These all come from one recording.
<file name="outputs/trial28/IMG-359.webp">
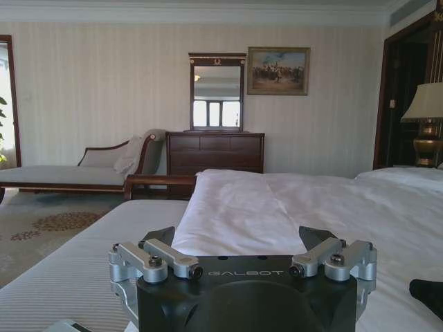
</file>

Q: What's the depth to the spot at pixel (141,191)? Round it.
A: ~3.6 metres
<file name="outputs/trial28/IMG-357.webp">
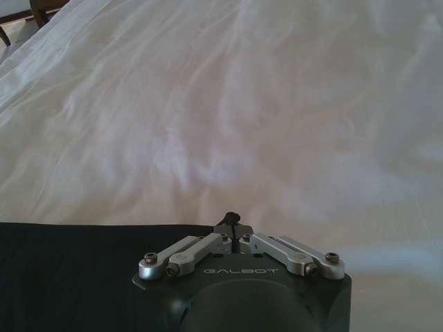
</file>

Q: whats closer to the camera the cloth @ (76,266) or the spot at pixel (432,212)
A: the spot at pixel (432,212)
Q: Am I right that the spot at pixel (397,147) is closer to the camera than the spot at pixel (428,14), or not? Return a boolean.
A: true
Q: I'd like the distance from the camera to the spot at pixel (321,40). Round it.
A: ~0.4 metres
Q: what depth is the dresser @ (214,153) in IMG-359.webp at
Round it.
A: ~3.2 metres
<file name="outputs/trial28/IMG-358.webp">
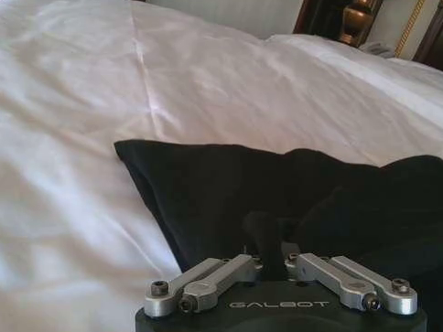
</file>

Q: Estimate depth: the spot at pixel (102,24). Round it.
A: ~0.9 metres
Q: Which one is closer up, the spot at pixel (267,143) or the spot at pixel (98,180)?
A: the spot at pixel (98,180)
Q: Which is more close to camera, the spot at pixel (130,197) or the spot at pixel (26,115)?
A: the spot at pixel (130,197)
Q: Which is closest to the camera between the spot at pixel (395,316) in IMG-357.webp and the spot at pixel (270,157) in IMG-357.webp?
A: the spot at pixel (395,316) in IMG-357.webp
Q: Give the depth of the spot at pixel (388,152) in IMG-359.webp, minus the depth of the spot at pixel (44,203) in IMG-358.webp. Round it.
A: 3.2 metres
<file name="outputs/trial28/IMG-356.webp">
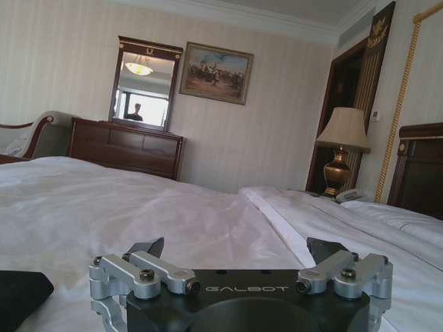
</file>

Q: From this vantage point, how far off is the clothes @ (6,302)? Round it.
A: ~0.3 metres
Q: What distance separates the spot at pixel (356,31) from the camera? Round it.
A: ~3.1 metres
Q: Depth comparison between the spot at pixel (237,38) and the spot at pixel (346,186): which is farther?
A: the spot at pixel (237,38)
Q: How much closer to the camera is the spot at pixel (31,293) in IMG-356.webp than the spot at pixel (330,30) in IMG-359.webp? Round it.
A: 3.1 metres
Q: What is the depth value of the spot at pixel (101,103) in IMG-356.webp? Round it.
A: ~3.6 metres
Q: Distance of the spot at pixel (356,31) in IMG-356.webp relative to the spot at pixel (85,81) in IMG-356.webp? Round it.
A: ~3.1 metres
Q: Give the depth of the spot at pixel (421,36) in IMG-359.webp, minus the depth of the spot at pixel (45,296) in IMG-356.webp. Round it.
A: 2.8 metres
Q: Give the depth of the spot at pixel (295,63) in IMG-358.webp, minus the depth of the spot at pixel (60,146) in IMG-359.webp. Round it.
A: -2.6 metres
